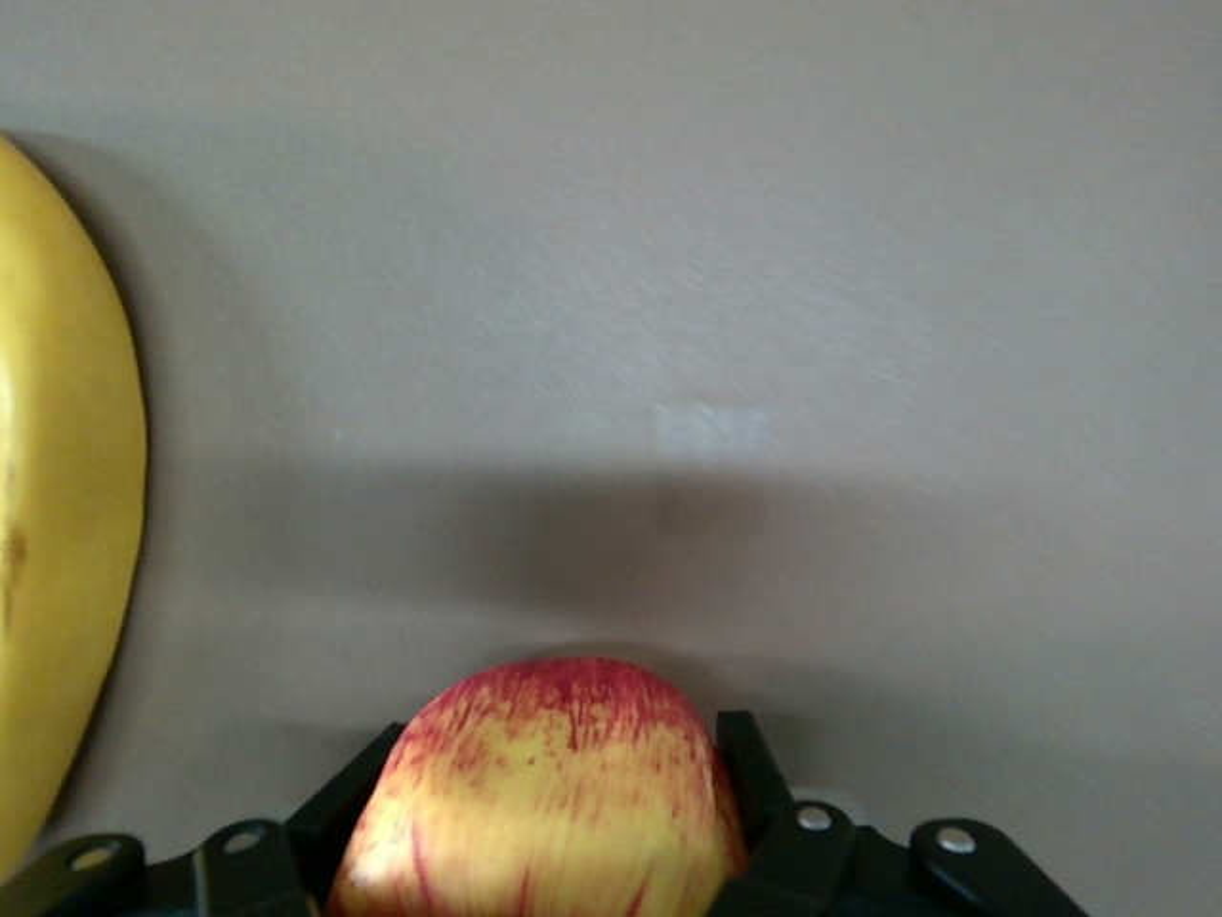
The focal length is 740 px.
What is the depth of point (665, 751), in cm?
11.3
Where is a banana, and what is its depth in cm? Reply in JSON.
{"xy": [73, 440], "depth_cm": 14.9}
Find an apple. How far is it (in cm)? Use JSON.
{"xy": [554, 788], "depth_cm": 10.3}
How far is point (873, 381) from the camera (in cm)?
16.5
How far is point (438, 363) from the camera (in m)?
0.169
